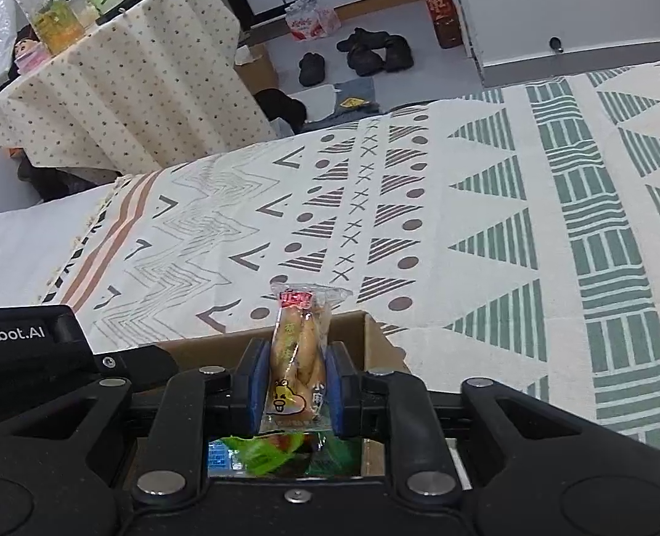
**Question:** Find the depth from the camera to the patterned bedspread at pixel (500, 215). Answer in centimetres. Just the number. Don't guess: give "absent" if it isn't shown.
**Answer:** 36.2

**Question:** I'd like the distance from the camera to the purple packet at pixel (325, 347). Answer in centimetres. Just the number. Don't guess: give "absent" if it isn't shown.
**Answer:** absent

